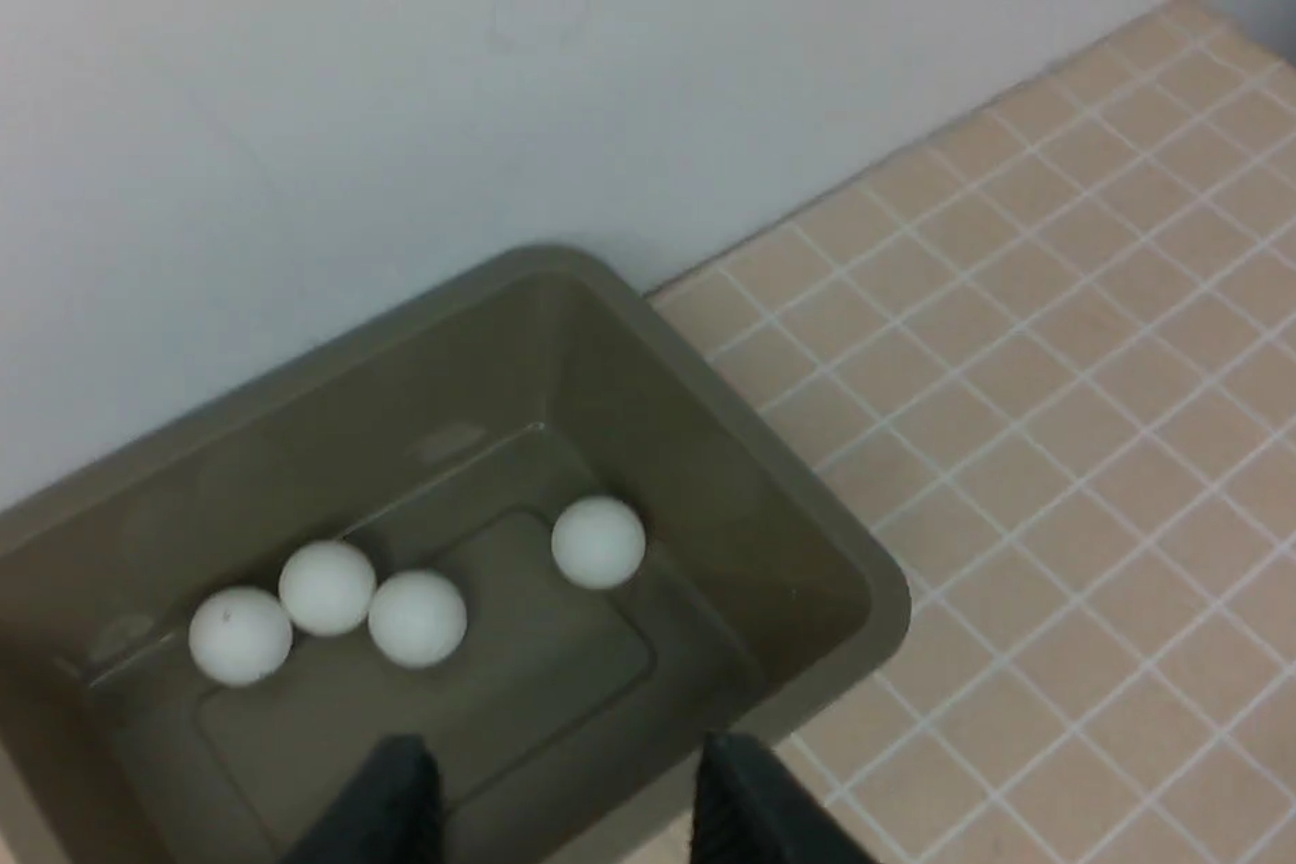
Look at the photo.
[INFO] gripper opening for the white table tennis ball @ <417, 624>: 40 millimetres
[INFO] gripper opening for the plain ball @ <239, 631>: 41 millimetres
